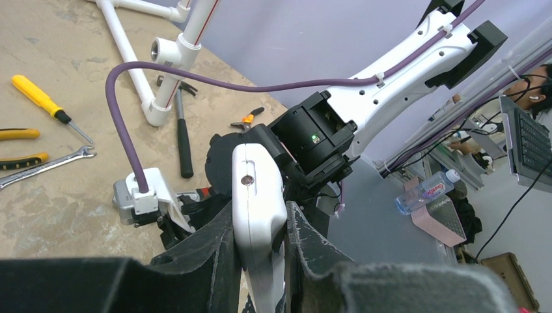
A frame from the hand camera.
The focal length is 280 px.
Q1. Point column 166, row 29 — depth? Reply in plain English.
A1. That's 71.4cm.

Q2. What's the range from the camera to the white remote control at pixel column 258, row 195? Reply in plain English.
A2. 10.6cm.

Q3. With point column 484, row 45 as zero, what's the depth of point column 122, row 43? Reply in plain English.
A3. Point column 122, row 43 sits 25.3cm further back.

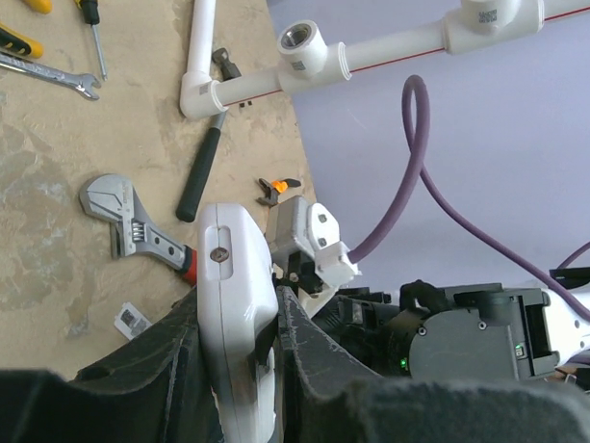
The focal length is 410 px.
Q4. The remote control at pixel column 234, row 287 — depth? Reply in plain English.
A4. That's 10.5cm.

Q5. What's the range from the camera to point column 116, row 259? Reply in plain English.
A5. 33.5cm.

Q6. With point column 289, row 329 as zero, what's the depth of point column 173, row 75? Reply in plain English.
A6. Point column 173, row 75 sits 33.5cm further back.

